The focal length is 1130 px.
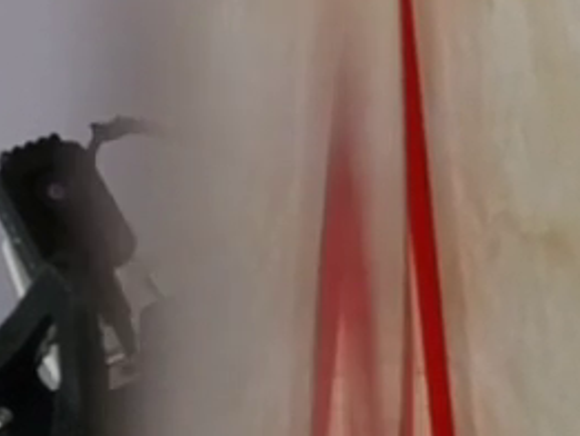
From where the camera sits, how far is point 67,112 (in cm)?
63.4

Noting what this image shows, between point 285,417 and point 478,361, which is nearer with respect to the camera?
point 478,361

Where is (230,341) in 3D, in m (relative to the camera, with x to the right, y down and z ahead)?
(-0.020, 0.041, 0.372)

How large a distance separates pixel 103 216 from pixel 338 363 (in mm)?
101

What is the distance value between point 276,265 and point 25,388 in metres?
0.090

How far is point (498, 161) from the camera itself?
0.780 feet

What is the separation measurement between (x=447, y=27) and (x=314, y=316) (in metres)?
0.127

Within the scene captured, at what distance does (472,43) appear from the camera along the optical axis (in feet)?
0.806

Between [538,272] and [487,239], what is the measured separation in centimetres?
3.7

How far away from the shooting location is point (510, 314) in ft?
0.815

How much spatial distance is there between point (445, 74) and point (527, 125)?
64 millimetres

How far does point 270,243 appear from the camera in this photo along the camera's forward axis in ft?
1.206

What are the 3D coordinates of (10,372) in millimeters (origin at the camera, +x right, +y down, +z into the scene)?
(-81, 45, 323)

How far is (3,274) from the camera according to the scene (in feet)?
2.128

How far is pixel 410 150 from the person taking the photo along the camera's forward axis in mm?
330

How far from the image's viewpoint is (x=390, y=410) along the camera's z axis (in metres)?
0.362

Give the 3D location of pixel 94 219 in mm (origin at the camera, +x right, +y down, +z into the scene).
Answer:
(-69, 0, 398)

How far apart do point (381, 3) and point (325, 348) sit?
0.365 ft

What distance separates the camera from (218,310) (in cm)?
37.6
